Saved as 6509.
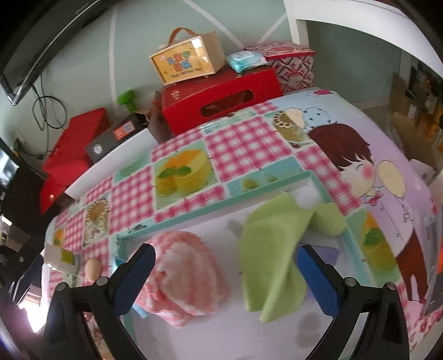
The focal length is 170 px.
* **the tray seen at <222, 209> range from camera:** 21.9 centimetres
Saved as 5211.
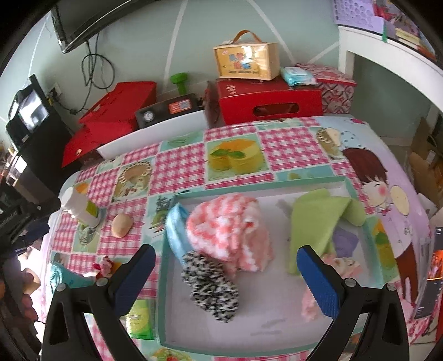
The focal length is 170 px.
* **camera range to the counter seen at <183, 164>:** 35.4 centimetres
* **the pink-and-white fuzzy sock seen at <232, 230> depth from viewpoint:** 16.3 centimetres
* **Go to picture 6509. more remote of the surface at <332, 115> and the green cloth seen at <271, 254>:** the surface at <332, 115>
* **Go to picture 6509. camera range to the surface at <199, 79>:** 43.2 centimetres
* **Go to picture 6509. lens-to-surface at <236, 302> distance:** 16.5 centimetres
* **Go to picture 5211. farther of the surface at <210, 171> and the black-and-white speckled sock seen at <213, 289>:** the surface at <210, 171>
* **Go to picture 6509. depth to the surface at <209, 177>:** 27.0 centimetres
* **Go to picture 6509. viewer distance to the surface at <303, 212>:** 14.0 centimetres
